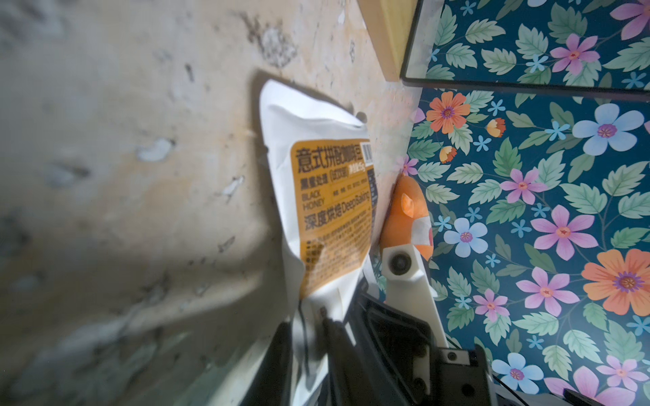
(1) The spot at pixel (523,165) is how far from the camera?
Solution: Approx. 0.498 m.
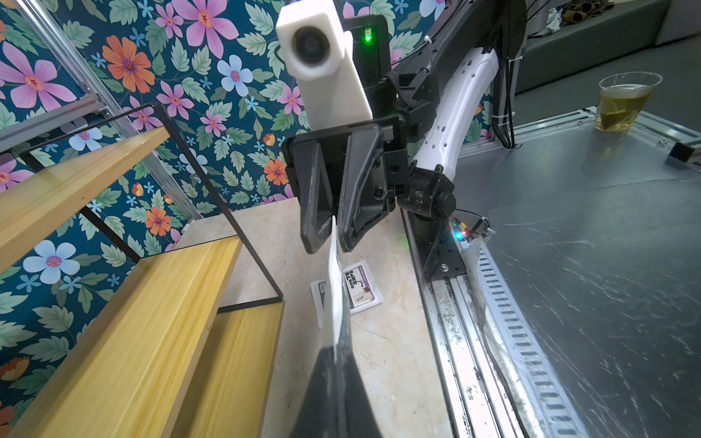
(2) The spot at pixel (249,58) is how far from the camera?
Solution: Approx. 0.617 m.
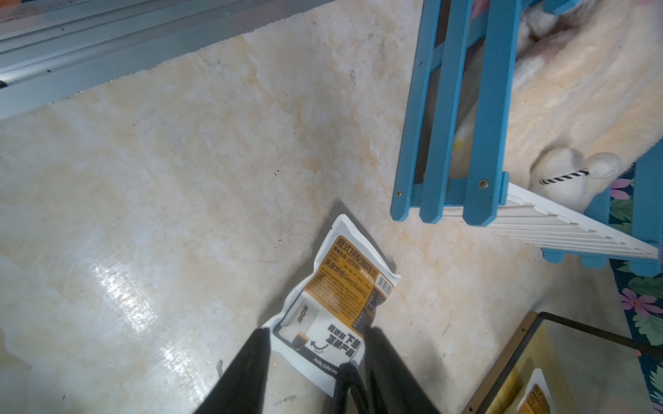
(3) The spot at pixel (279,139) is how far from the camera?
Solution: Approx. 0.202 m.
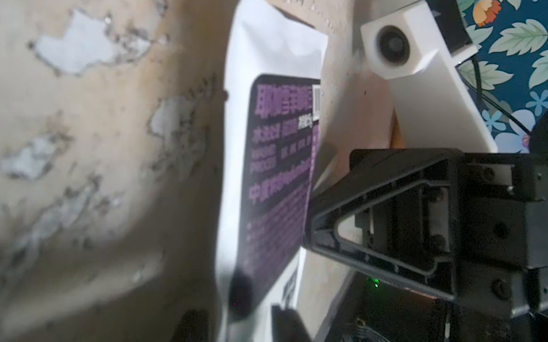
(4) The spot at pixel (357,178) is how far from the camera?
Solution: Approx. 0.186 m.
